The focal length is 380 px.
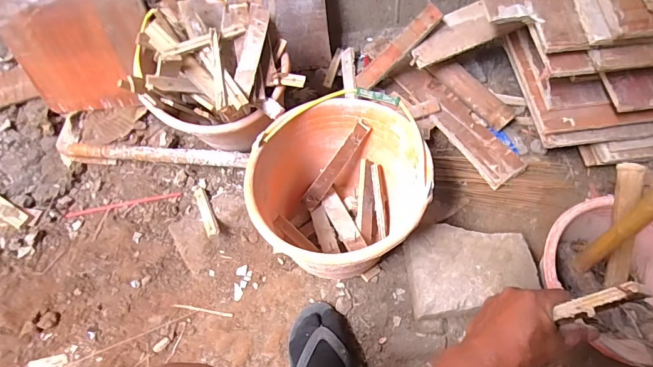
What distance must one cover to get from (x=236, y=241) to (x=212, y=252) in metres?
0.052

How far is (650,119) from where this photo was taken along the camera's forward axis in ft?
2.407

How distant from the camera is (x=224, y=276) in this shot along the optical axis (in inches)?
29.81

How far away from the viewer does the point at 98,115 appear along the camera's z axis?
0.940 m

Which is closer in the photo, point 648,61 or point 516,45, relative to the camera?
point 648,61

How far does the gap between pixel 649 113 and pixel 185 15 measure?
90.0 cm

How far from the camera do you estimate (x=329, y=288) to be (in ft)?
2.410

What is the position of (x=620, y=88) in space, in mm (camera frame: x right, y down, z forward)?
(553, -179, 689)

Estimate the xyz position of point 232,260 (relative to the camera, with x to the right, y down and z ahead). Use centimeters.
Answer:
(-18.9, 15.7, 77.0)

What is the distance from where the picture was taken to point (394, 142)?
27.26 inches

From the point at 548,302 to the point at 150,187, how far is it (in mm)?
819

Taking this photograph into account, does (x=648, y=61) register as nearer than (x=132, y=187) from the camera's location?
Yes

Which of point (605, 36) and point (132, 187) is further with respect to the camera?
point (132, 187)

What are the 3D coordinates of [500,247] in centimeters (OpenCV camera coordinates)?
(31.2, 11.4, 66.4)

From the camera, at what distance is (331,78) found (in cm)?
94.4

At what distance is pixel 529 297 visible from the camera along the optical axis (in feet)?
1.206

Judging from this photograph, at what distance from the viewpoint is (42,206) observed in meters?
0.872

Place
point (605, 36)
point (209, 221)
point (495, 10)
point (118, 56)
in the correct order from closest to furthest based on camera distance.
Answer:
point (605, 36) < point (495, 10) < point (209, 221) < point (118, 56)

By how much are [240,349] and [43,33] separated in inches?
30.59

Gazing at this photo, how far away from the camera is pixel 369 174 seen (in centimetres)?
72.9

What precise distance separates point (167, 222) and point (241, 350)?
0.323 meters

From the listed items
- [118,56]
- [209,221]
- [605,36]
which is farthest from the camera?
[118,56]

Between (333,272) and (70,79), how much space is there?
30.25 inches
